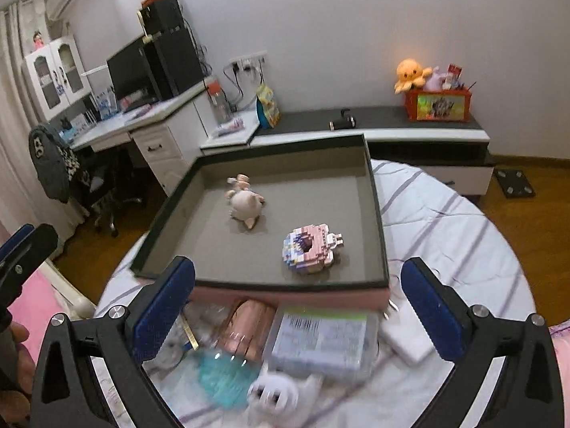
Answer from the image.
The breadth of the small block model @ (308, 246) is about 64mm.
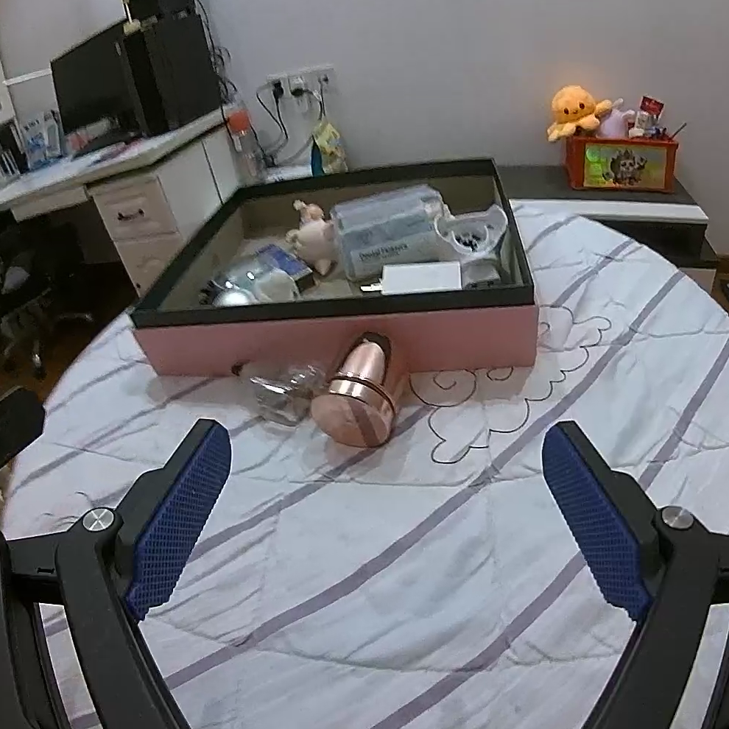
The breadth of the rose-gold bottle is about 39mm.
